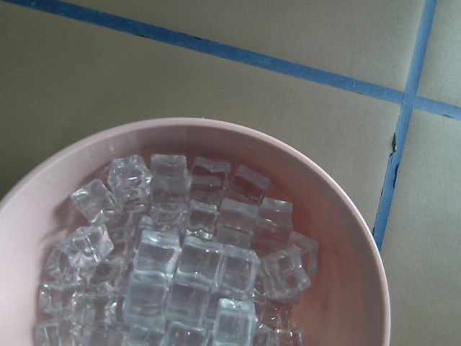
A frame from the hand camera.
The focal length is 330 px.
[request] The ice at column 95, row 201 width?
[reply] 0.020 m.
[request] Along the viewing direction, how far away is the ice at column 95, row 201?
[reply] 0.190 m.
